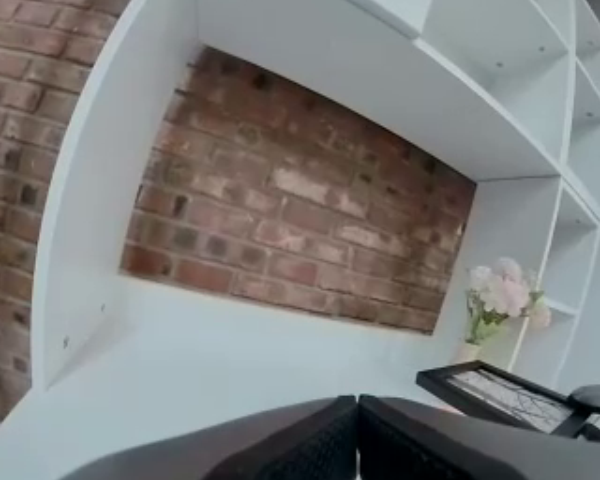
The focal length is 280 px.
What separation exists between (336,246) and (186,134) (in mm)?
379

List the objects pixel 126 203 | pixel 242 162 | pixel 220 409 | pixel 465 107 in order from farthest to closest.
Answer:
pixel 242 162
pixel 126 203
pixel 465 107
pixel 220 409

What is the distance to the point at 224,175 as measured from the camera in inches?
21.49

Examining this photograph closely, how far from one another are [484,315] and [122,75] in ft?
1.899

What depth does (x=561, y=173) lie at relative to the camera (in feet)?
1.319

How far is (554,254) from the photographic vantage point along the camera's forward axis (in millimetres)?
579

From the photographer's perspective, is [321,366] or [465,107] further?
[321,366]

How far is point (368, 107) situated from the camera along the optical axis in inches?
19.47

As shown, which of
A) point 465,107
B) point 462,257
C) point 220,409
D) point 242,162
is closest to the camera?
point 220,409

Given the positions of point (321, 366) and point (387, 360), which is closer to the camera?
point (321, 366)

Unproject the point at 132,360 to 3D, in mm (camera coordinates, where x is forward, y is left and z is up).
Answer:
(356, 235, -161)

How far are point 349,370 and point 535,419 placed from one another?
0.382 metres

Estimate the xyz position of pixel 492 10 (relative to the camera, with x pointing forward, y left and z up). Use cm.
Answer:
(42.0, -37.7, 49.5)

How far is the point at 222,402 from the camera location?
331 millimetres

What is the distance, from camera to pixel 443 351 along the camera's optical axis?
1.883ft

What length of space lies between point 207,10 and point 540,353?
100.0 cm

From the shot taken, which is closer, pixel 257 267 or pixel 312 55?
pixel 312 55

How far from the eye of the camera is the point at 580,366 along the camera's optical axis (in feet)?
2.042

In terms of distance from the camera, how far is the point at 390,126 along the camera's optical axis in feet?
1.752

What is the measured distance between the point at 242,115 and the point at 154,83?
20.9cm

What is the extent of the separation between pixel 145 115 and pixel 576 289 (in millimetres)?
946

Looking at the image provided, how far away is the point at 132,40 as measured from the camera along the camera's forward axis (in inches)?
9.49

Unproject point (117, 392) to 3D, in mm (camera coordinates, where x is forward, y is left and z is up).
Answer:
(282, 215, -169)
